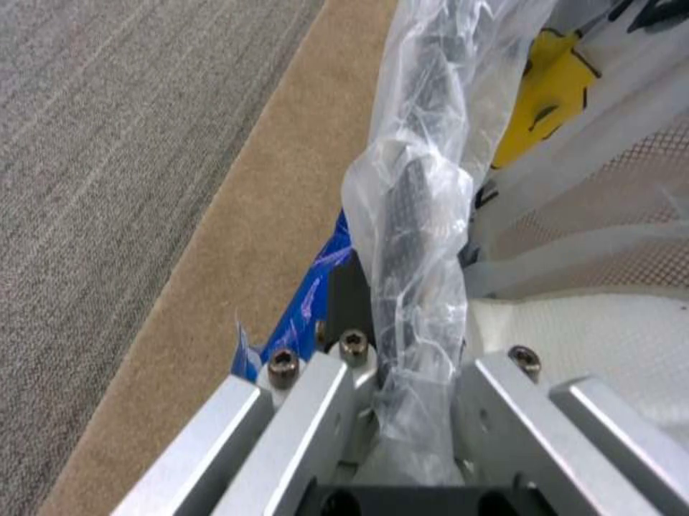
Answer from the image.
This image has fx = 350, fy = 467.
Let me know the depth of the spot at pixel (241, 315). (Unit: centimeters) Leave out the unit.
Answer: 43.9
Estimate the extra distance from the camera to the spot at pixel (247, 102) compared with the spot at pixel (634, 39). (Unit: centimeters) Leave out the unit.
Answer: 42.3
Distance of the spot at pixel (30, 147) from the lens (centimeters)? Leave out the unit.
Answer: 47.0
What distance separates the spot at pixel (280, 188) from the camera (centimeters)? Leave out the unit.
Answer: 51.8
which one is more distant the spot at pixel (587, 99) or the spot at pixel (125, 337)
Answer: spot at pixel (125, 337)
